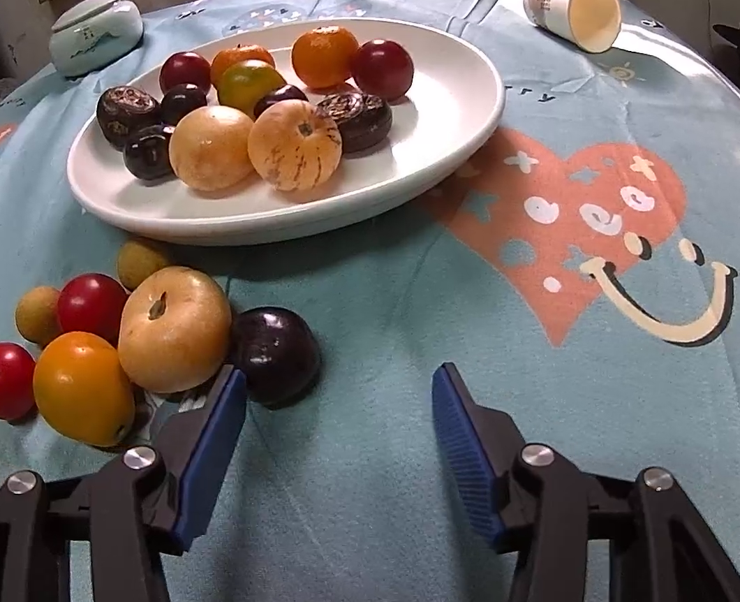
Prompt: what is distance of the plate at (x=436, y=137) to the camera
In inches, please. Return JSON.
Response: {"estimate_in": 8.4}

Prompt: Between the tipped cup at (x=576, y=10) and the dark plum at (x=274, y=357), what's closest to the camera? Return JSON.
Response: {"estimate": "dark plum"}

Prompt: Checking: how far is the spot at (x=650, y=224) from my camera right now (inches)? Return JSON.
Response: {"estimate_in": 6.6}

Prompt: how far away is the spot at (x=515, y=326) from the camera in this shot
In inches, please. Return JSON.
Response: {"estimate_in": 5.8}

Prompt: Find the distance between the spot at (x=86, y=390) and the camera. In inches, please. Return JSON.
Response: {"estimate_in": 4.5}

Prompt: Give me the depth of the spot at (x=193, y=479). In inches, please. Return JSON.
Response: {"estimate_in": 3.0}

